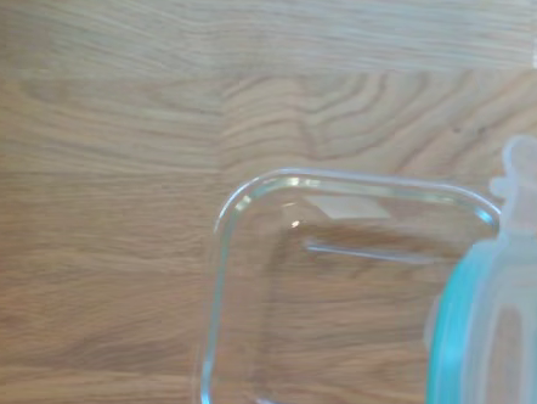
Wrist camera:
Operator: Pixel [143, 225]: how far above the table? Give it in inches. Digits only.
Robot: 0.0
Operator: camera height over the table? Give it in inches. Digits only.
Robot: 13.8
